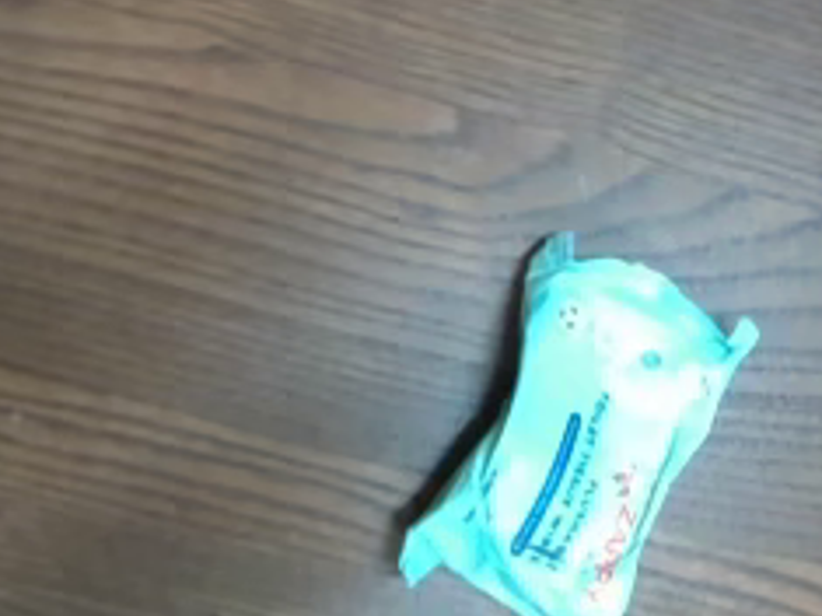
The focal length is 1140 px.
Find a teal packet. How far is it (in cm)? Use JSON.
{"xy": [533, 526], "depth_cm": 35.3}
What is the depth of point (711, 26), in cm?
39.5
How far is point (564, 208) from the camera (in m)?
0.389
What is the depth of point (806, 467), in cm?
39.2
